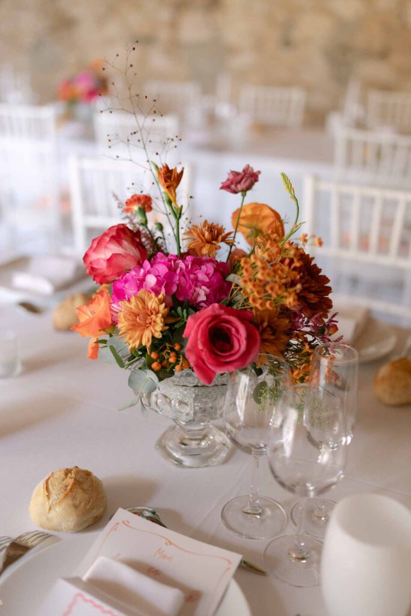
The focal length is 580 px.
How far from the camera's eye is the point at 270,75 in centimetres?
492

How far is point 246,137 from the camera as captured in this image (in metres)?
3.14

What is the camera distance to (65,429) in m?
0.97

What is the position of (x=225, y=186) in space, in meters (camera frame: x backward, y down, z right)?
(-0.80, -0.17, 0.03)

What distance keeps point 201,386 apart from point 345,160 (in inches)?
83.0

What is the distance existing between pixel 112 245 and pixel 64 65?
17.0 feet

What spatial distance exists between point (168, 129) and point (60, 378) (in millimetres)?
2005

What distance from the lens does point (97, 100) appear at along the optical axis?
3.45 meters

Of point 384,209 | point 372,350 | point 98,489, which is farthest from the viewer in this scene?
point 384,209

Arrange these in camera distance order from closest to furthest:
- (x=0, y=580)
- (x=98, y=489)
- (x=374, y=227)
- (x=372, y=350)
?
(x=0, y=580)
(x=98, y=489)
(x=372, y=350)
(x=374, y=227)

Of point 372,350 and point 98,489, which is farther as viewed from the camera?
point 372,350

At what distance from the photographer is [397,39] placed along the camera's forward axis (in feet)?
14.5

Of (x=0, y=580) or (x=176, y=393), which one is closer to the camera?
(x=0, y=580)

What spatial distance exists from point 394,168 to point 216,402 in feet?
7.19

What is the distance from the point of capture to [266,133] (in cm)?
339

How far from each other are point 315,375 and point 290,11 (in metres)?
4.63

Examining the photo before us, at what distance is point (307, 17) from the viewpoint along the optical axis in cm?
458

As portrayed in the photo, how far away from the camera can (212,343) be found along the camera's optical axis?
688 millimetres

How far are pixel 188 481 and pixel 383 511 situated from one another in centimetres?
35

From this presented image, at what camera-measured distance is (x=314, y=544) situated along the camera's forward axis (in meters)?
0.74

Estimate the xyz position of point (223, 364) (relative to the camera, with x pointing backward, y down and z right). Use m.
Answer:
(-0.67, 0.07, 0.02)

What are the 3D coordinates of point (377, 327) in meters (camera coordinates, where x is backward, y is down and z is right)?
(-1.31, 0.04, 0.39)

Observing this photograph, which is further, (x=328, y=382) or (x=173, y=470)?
(x=173, y=470)
